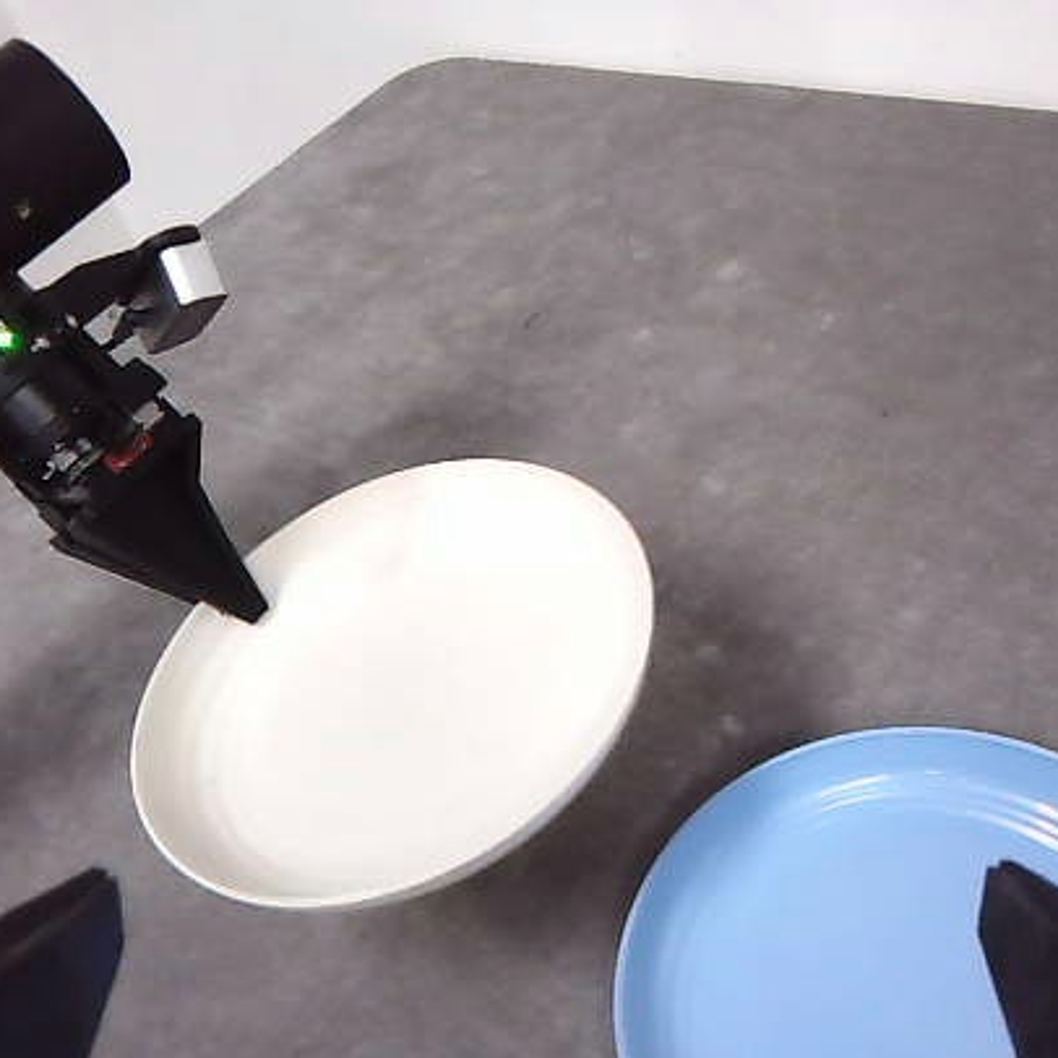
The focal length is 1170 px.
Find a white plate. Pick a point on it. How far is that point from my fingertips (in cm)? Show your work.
Where the fingertips would meet: at (559, 903), depth ≈ 12.3 cm
White plate: at (340, 754), depth ≈ 41.9 cm
Ahead = object depth - fingertip depth = 41.9 - 12.3 = 29.6 cm
Right of the fingertips ≈ -7.6 cm
Down from the fingertips ≈ 1.8 cm
Straight-line distance = √(ahead² + right² + down²) = √(29.6² + (-7.6)² + 1.8²) = 30.6 cm
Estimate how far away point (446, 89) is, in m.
0.94
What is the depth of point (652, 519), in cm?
56.9
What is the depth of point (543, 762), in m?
0.39
